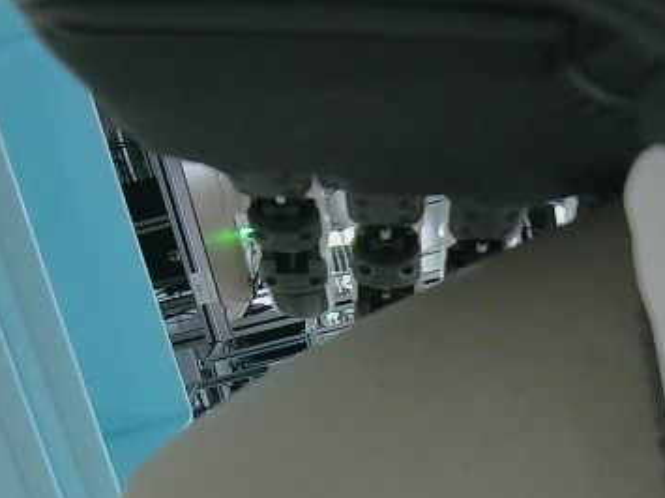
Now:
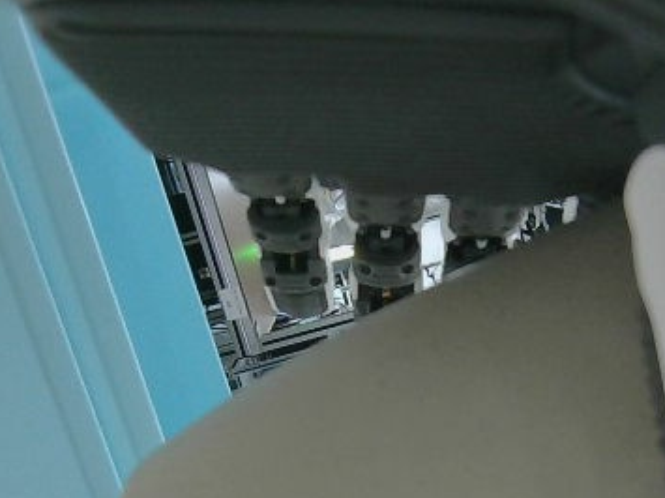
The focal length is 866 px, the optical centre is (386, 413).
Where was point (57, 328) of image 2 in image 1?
out of view
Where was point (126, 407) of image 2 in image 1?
[54, 375]
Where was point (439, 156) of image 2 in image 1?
on the gripper
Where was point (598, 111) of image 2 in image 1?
on the gripper
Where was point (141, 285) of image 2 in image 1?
[86, 255]
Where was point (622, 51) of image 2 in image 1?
on the gripper
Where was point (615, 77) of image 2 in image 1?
on the gripper
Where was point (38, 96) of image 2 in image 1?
out of view
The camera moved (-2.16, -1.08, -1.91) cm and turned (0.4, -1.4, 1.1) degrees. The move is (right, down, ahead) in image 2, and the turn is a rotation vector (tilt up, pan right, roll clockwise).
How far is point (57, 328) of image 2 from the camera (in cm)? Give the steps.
In image 1: out of view, so can't triangulate
Estimated depth ≈ 48.4 cm
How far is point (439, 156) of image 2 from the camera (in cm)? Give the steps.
In image 1: it moves with the camera, so can't triangulate
Estimated depth ≈ 9.3 cm
